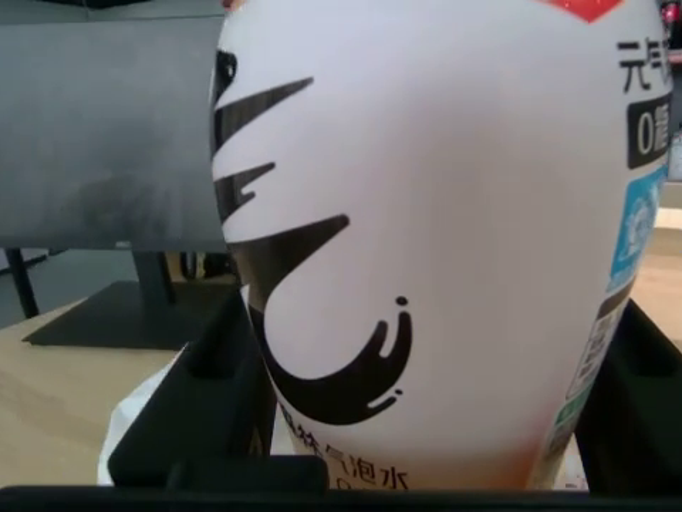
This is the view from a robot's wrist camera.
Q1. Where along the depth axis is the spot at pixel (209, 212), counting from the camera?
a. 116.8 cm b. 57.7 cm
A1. b.

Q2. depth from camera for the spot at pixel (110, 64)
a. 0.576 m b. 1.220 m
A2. a.

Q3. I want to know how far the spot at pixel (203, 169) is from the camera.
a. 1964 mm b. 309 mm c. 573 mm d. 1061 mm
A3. c.

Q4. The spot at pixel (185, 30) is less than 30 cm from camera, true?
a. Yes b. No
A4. b.

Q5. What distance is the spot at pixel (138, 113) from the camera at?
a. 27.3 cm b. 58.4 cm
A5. b.

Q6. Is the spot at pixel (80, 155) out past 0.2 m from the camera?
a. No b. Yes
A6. b.

